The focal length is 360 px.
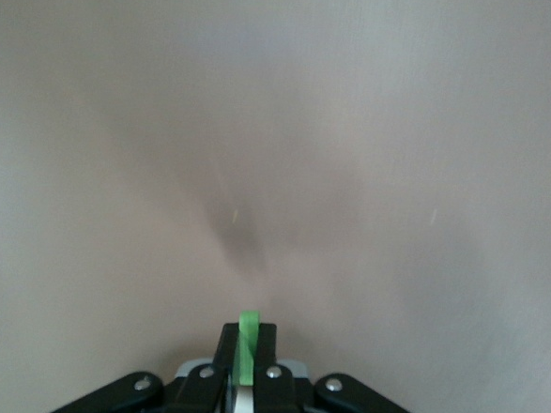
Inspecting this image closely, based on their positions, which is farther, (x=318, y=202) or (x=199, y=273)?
(x=199, y=273)

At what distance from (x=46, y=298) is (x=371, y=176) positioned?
0.238 meters

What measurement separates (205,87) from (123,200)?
0.284 ft

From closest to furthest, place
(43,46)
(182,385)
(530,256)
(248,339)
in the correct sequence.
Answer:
(182,385) < (248,339) < (530,256) < (43,46)

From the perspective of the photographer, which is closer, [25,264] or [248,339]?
[248,339]

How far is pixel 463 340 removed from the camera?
0.608ft

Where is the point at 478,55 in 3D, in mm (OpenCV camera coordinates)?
(90, -67, 162)

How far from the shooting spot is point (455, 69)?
165 millimetres

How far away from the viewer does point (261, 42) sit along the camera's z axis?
0.186 metres

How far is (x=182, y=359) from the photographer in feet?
0.769

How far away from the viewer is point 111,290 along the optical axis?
0.787ft

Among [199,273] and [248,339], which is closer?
[248,339]

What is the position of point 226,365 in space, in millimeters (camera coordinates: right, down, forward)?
(-17, 55, 124)

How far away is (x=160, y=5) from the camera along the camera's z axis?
19.6 centimetres

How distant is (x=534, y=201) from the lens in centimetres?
16.6

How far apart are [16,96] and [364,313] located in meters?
0.253

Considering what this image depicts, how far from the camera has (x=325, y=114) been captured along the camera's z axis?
0.184 meters

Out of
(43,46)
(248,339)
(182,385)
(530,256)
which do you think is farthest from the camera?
(43,46)

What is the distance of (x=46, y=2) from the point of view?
21.4 cm

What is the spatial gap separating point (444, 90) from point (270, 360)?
0.461ft

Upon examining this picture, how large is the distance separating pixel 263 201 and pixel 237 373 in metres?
0.091

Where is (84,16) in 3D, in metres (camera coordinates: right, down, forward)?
(-0.110, -0.109, 0.209)

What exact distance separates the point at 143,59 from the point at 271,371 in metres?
0.178
